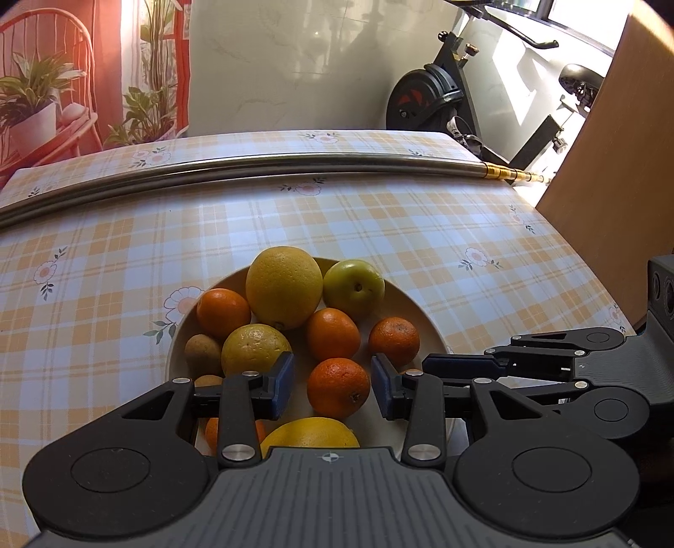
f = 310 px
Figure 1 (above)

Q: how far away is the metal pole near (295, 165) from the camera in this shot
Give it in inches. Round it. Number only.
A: 15
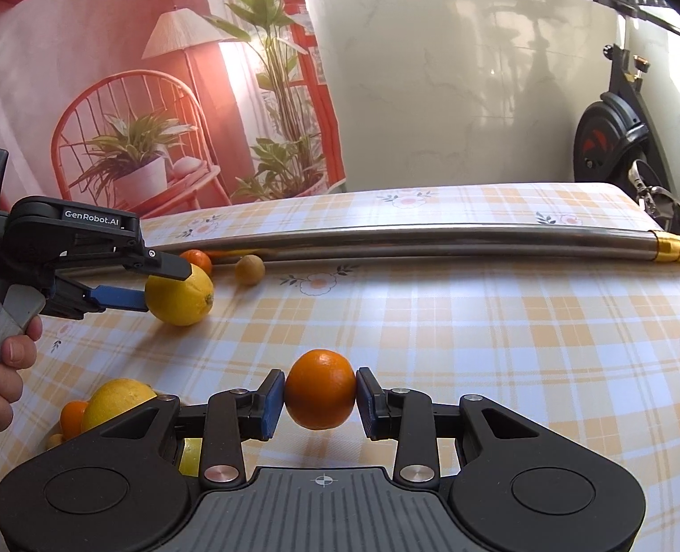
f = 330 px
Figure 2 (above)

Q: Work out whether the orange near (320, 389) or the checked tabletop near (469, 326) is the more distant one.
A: checked tabletop
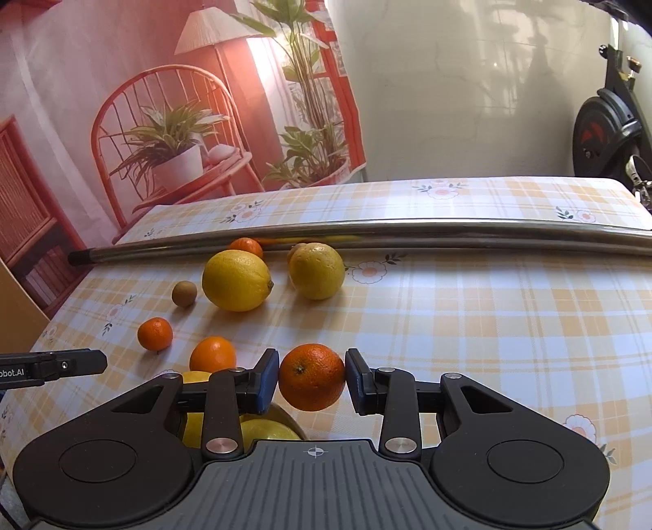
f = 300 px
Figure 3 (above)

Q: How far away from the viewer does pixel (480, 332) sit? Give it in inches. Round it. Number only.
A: 8
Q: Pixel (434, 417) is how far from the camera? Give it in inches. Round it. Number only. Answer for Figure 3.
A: 6
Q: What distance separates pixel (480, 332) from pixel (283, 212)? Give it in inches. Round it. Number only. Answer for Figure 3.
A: 11
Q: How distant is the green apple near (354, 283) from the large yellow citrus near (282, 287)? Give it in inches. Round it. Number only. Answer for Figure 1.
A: 2
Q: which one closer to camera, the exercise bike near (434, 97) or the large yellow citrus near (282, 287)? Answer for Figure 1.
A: large yellow citrus
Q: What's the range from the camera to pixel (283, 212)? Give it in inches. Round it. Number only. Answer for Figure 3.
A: 16
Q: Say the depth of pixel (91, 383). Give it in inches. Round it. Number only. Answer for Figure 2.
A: 9
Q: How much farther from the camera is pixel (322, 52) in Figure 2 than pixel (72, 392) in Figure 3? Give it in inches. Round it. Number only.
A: 29
